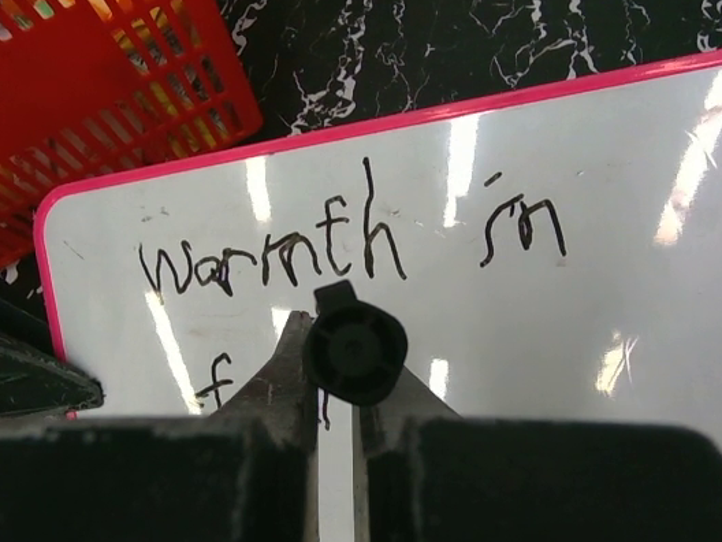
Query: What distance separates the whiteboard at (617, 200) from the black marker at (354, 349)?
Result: About 0.16 metres, straight-line.
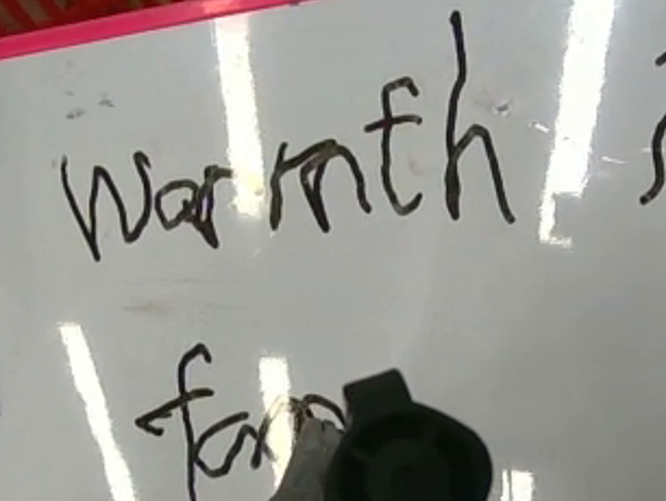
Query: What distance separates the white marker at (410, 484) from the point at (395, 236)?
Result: About 0.15 metres, straight-line.
